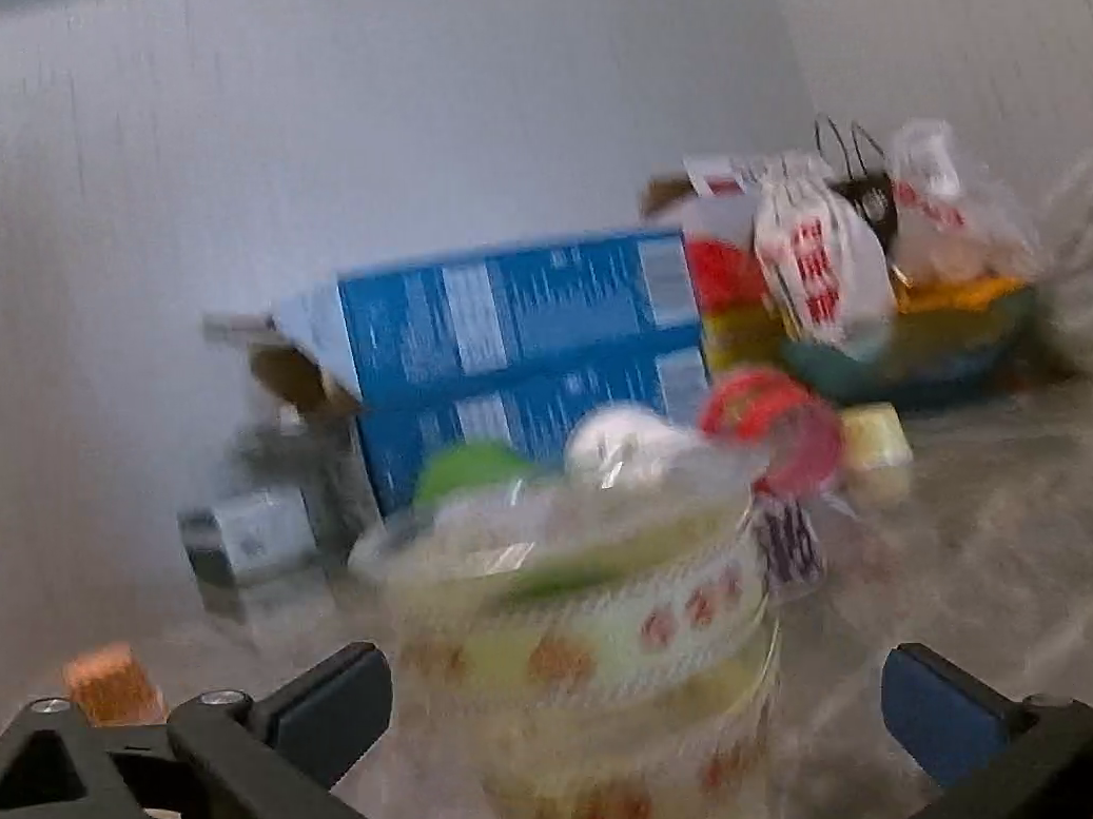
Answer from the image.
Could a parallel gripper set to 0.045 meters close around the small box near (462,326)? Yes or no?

No

